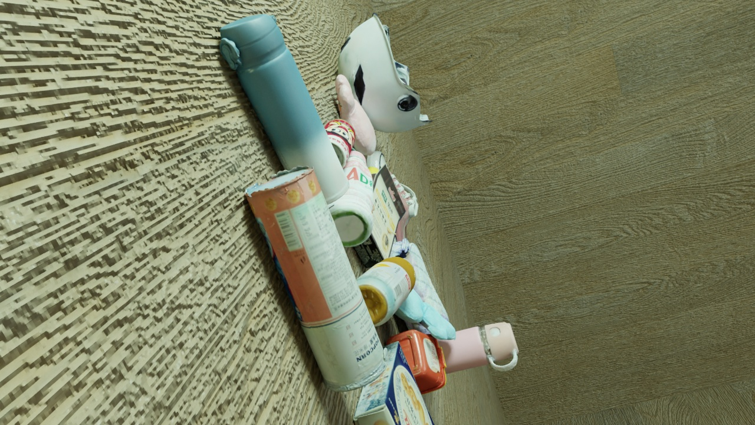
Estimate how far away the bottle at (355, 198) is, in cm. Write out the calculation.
Opposite edges: (352, 150), (350, 247)
True size across the line of sight ≈ 14.0 cm
Size in pixels = √((352 - 350)² + (247 - 150)²) = 97 px
Focal length ≈ 540 px
Distance = focal length × true size / size in pixels = 540 × 14.0 / 97 = 77.9 cm
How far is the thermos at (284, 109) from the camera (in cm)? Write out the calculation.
Opposite edges: (241, 19), (328, 204)
True size across the line of sight ≈ 22.7 cm
Size in pixels = √((328 - 241)² + (204 - 19)²) = 204 px
Distance = focal length × true size / size in pixels = 540 × 22.7 / 204 = 60.1 cm
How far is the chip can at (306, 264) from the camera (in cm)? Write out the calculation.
Opposite edges: (276, 173), (366, 384)
True size across the line of sight ≈ 22.3 cm
Size in pixels = √((366 - 276)² + (384 - 173)²) = 229 px
Distance = focal length × true size / size in pixels = 540 × 22.3 / 229 = 52.6 cm
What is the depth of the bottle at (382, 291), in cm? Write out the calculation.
Opposite edges: (375, 264), (394, 314)
True size across the line of sight ≈ 7.7 cm
Size in pixels = √((394 - 375)² + (314 - 264)²) = 53 px
Distance = focal length × true size / size in pixels = 540 × 7.7 / 53 = 78.5 cm
